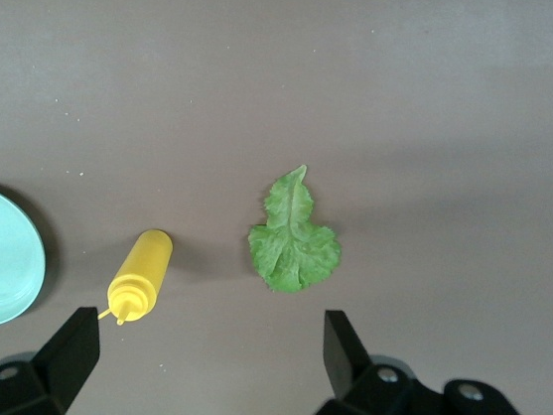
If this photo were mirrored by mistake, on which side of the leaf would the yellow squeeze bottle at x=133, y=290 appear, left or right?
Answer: right
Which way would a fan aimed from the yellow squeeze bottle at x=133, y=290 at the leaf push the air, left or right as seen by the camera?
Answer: right
